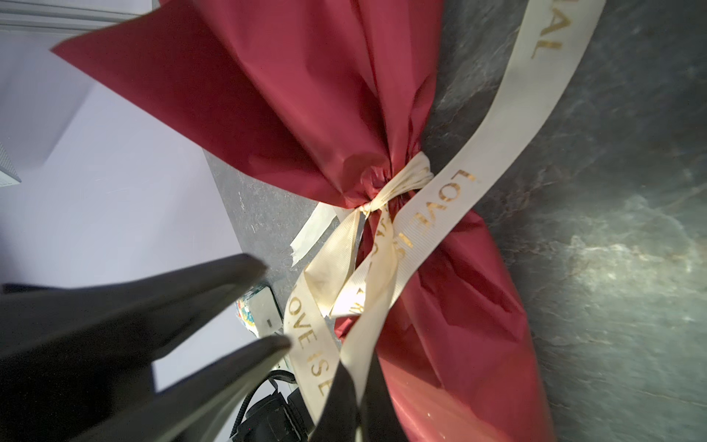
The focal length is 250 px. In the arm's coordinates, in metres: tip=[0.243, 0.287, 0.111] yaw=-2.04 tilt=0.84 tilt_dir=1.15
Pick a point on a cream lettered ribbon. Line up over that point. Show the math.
Cream lettered ribbon: at (558, 25)
Where the gripper would land: (472, 245)
Offset right in the picture ≈ 0.011 m
Offset up in the picture ≈ 0.103 m
Picture right, in the arm's axes = (cos(yaw), sin(yaw)) = (cos(-2.04), sin(-2.04)) = (-0.452, -0.892)
Picture up, in the arm's axes = (-sin(yaw), cos(yaw)) = (0.892, -0.452)
Move = offset right * picture right + offset up * picture up = 0.011 * (-0.452, -0.892) + 0.103 * (0.892, -0.452) = (0.087, -0.056) m
Goal = tip + move = (0.243, 0.287) + (0.087, -0.056) = (0.330, 0.231) m
Length of the move = sqrt(0.087^2 + (-0.056)^2) = 0.103 m
Lined up before the move (within 0.02 m)? 0.103 >= 0.02, so no
